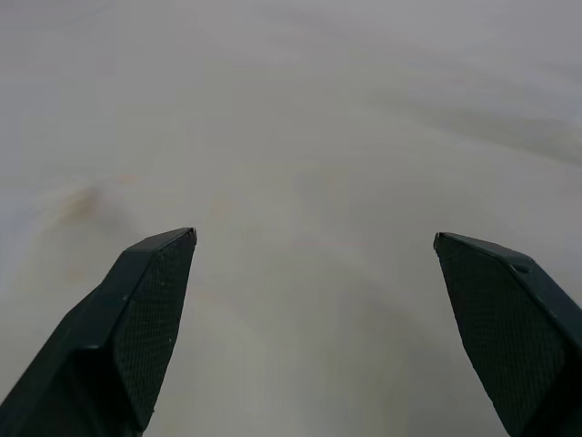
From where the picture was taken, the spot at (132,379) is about 62 millimetres away.
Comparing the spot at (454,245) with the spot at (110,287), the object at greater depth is the spot at (454,245).
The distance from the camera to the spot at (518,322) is 67 millimetres.
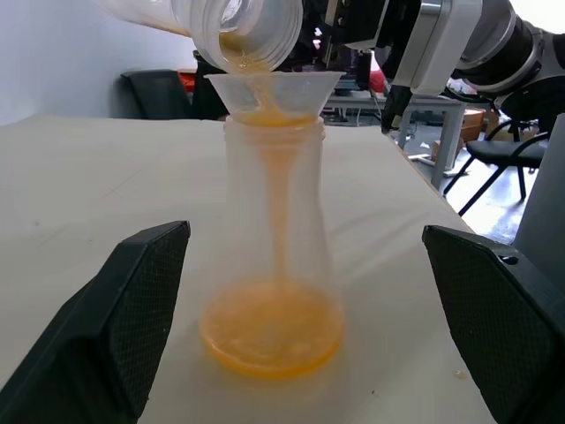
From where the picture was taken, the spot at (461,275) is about 83 millimetres away.
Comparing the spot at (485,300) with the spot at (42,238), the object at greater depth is the spot at (42,238).
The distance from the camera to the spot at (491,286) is 72 millimetres.
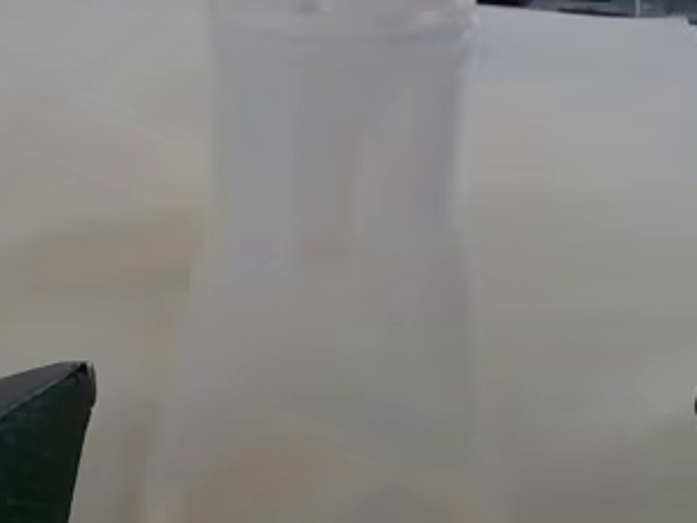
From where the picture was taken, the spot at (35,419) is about 83 millimetres away.
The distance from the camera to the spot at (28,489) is 79 millimetres.
